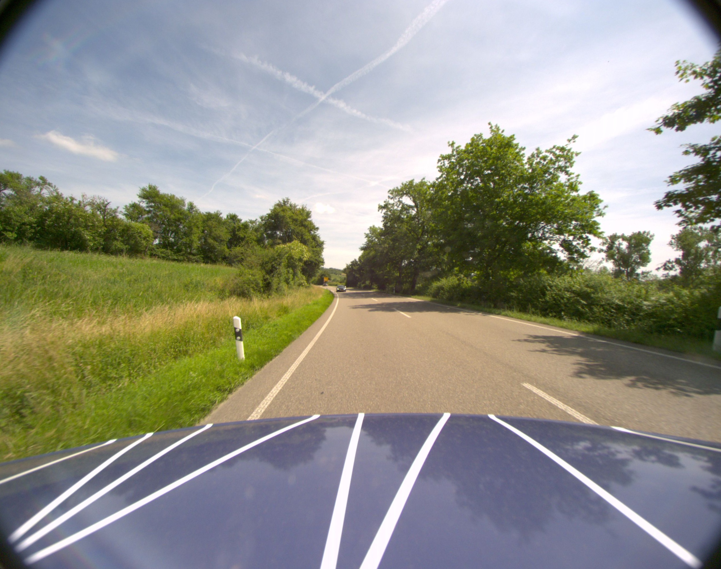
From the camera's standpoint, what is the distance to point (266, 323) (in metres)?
10.8

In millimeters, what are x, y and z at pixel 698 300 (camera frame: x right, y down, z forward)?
(10290, 389, 7733)

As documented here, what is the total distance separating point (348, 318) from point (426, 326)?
4212mm

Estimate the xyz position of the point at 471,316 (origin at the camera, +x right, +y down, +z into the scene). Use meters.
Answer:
(5.34, 1.39, 12.34)

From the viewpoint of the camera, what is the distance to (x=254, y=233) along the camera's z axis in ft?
173

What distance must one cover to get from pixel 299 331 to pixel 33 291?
741 centimetres

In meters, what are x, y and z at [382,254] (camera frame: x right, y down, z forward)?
(2.76, -4.41, 34.46)

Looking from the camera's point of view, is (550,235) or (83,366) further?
(550,235)

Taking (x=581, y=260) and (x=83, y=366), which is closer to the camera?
(x=83, y=366)

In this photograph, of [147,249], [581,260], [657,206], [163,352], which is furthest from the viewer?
[147,249]

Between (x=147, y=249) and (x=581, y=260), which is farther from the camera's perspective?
(x=147, y=249)

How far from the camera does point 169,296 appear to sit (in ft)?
33.0

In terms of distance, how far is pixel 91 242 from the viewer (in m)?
23.1

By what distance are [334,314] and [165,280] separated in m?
8.37

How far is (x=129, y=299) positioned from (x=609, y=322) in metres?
17.7

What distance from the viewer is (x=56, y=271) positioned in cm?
824

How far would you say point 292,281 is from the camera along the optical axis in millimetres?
28074

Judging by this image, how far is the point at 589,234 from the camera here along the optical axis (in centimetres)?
1476

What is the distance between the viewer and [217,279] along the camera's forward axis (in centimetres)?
1713

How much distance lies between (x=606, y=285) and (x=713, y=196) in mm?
4564

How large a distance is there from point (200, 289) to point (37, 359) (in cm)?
1175

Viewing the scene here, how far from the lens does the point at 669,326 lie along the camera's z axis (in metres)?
7.47

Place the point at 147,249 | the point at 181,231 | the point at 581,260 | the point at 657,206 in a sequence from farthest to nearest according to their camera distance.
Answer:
1. the point at 181,231
2. the point at 147,249
3. the point at 581,260
4. the point at 657,206
